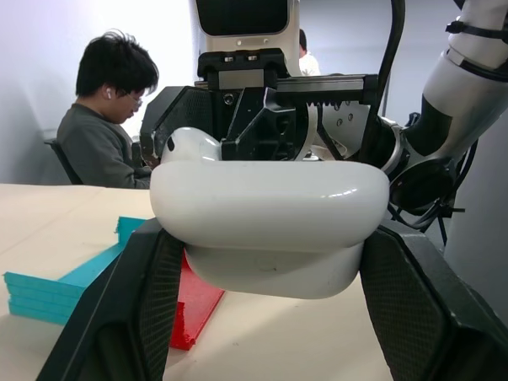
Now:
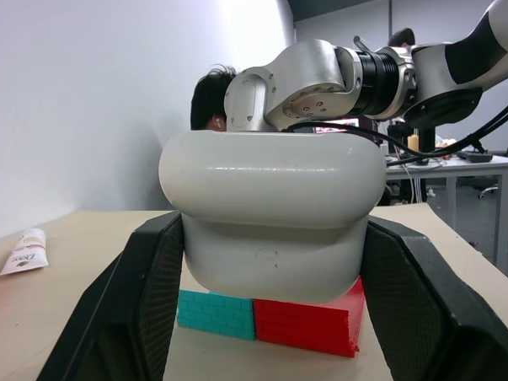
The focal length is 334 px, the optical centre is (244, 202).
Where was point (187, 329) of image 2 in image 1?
[44, 327]
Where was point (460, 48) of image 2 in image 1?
moved
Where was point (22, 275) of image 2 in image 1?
out of view
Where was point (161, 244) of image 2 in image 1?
on the gripper
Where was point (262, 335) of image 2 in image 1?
hidden
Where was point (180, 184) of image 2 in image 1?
moved
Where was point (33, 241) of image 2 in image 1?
out of view
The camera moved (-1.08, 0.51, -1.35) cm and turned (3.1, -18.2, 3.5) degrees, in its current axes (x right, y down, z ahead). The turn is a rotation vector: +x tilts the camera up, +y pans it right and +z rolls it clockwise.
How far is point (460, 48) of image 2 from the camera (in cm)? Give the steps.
In image 1: it moved, so can't triangulate
Depth by eye ≈ 29.1 cm
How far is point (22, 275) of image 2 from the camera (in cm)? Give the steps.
In image 1: out of view, so can't triangulate
Depth by eye ≈ 46.8 cm
